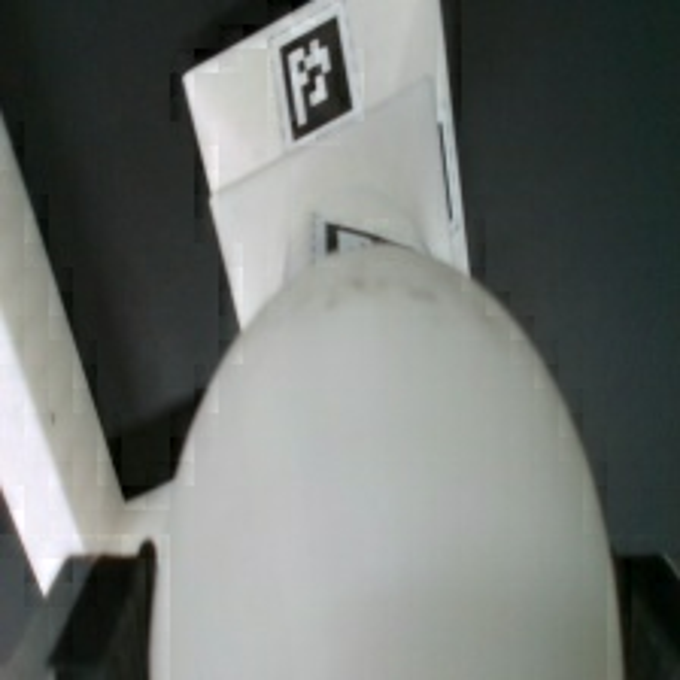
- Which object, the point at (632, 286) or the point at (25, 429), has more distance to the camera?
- The point at (632, 286).
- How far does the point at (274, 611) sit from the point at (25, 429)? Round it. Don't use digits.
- Fifteen centimetres.
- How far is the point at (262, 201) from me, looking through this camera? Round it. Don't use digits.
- Eleven centimetres.
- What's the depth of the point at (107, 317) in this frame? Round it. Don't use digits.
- Nineteen centimetres.
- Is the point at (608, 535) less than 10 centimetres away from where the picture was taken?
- No.
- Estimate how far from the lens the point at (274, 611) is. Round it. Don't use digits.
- Five centimetres.
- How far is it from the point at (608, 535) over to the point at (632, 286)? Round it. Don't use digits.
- Seven centimetres.
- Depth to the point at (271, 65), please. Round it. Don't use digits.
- Sixteen centimetres.
